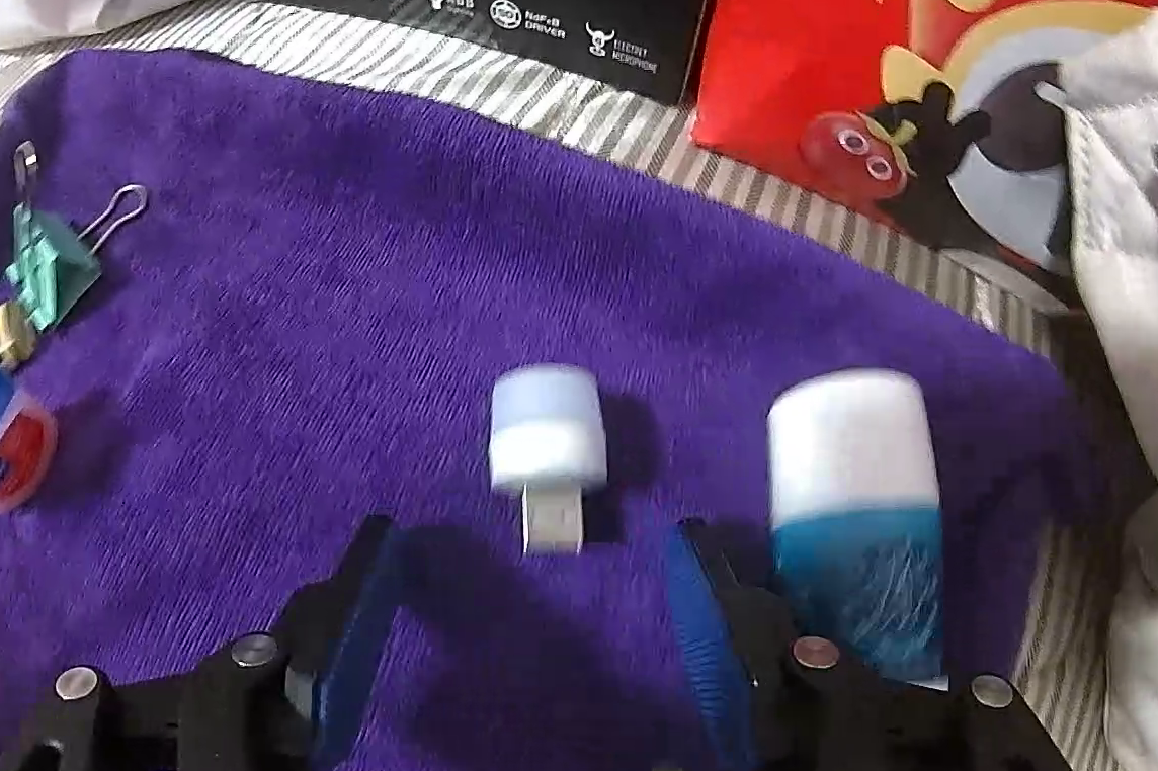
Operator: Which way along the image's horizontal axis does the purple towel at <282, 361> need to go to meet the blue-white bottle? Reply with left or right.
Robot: right
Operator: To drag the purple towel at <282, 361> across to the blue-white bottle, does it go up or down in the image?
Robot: down
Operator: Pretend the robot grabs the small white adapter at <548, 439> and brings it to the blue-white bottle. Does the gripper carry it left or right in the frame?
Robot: right
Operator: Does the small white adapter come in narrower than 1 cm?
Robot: nope
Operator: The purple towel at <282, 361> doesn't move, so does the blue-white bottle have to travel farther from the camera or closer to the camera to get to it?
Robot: farther
